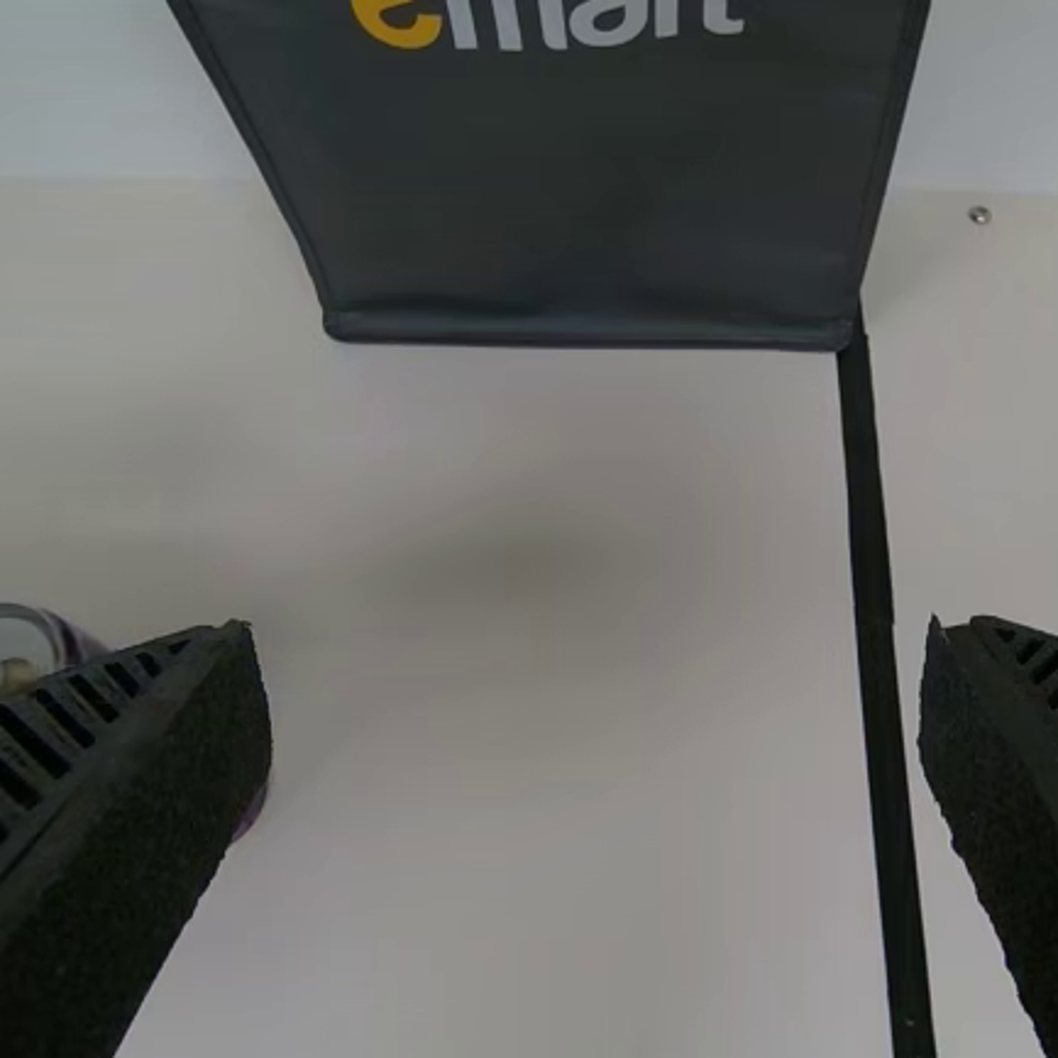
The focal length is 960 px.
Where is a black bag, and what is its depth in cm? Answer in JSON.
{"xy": [560, 172], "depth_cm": 43.3}
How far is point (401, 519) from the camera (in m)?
0.490
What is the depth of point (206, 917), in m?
0.407
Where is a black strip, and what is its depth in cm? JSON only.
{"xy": [915, 988], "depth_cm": 39.9}
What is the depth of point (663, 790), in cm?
43.3
